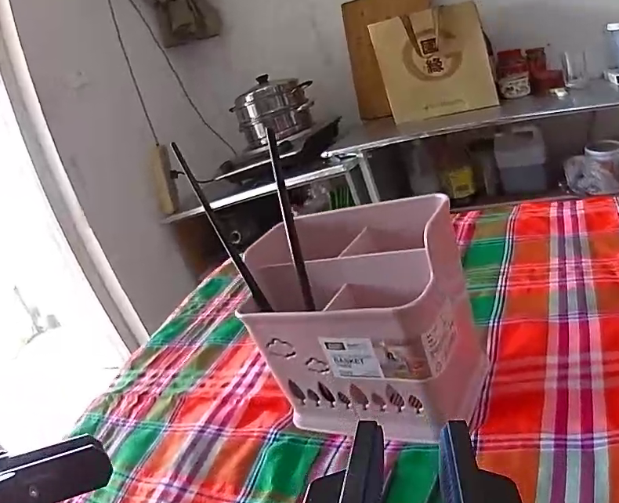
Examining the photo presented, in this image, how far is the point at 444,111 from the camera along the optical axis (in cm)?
132.5

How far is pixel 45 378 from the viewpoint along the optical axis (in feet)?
8.82

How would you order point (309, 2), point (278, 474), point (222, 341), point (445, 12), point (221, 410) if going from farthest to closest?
point (309, 2), point (445, 12), point (222, 341), point (221, 410), point (278, 474)

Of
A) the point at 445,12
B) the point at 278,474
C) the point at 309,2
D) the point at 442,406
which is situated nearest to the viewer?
the point at 442,406

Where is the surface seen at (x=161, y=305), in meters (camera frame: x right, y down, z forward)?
(-0.517, 0.170, 1.608)

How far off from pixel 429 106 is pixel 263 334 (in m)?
1.17

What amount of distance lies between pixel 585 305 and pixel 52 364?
10.596 ft

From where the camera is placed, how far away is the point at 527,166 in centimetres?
140.0

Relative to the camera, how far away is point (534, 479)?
23.5 centimetres

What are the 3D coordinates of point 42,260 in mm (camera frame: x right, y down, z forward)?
(-963, 0, 1540)

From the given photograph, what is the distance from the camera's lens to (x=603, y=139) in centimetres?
135.2

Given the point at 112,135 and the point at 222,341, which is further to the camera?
the point at 112,135

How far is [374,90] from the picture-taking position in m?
1.60

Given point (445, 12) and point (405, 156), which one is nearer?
point (445, 12)

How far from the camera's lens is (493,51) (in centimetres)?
141.2

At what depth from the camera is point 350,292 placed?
336 millimetres

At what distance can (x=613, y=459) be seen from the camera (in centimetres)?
21.9

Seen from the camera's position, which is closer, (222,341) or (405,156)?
(222,341)

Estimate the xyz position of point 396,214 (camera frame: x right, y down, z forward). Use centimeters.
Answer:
(6.2, -2.7, 34.5)

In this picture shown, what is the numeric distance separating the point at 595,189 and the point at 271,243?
1.27 m

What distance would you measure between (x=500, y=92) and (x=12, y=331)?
12.727ft

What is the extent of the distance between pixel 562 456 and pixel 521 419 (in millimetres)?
43

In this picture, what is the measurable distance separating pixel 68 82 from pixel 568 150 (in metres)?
1.64
